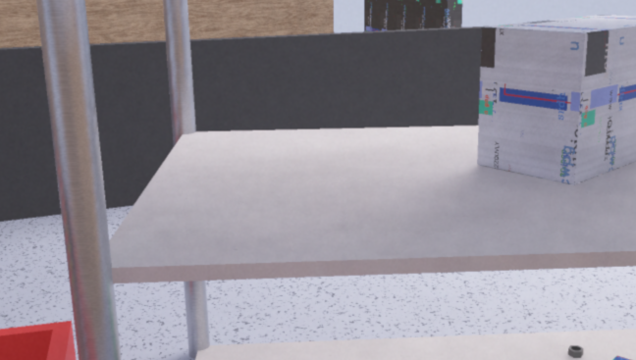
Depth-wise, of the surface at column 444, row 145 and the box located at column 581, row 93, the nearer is the box located at column 581, row 93.
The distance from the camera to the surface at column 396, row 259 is 30.1cm.
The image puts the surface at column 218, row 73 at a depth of 94.6cm.
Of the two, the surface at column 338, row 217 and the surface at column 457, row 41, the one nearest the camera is the surface at column 338, row 217.
